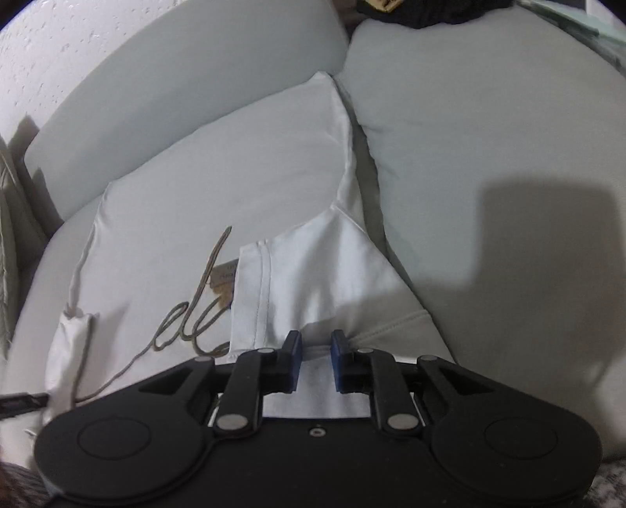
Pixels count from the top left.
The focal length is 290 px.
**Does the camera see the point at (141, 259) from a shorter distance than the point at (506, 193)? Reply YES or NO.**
NO

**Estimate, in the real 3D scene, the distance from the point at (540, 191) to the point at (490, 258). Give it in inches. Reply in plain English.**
Straight line: 2.1 inches.

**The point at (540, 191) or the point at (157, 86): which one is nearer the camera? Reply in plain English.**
Looks like the point at (540, 191).

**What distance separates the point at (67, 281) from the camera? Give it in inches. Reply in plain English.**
The depth is 14.1 inches.

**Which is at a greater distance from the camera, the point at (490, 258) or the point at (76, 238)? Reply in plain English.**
The point at (76, 238) is further.

